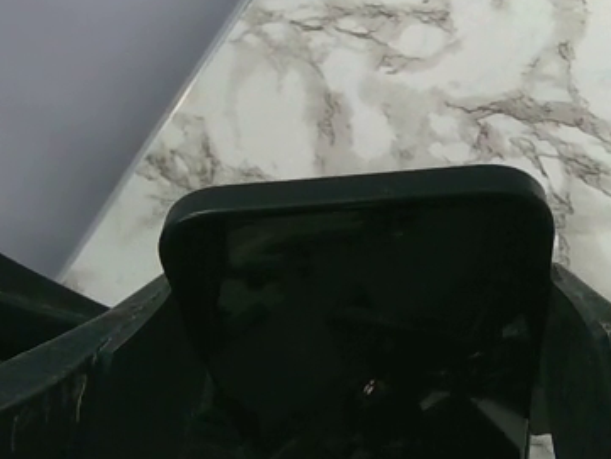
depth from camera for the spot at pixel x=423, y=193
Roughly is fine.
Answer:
about 4 in
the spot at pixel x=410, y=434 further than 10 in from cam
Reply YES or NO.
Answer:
NO
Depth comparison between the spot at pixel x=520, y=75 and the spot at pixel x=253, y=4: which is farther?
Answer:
the spot at pixel x=253, y=4
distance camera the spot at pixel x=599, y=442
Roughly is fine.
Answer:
about 4 in
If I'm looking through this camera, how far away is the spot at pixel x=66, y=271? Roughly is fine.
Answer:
about 21 in
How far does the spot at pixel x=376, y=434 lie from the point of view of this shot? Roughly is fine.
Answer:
about 6 in
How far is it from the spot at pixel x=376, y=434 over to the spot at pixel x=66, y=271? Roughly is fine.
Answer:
about 17 in
